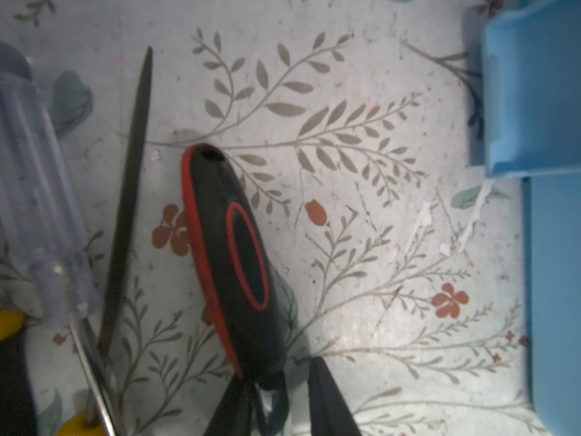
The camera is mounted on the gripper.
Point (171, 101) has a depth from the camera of 3in.
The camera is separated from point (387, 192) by 4in.
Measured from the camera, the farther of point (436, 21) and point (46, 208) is point (436, 21).
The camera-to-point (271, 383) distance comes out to 3in.
